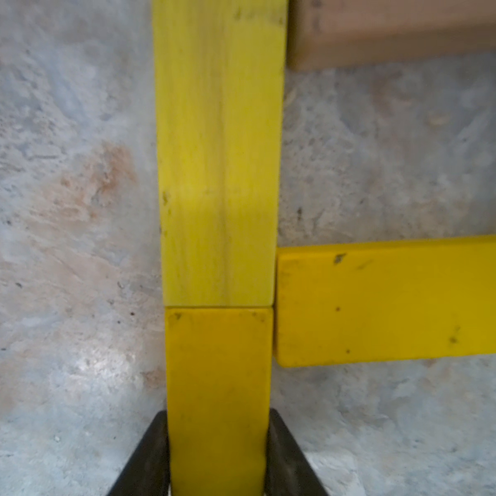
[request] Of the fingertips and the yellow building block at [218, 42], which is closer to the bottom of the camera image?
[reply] the fingertips
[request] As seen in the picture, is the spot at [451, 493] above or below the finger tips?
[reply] below
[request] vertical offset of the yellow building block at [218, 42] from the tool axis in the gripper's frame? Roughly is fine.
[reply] 4 in up
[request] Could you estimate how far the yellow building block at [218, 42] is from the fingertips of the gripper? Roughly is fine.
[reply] 4 in
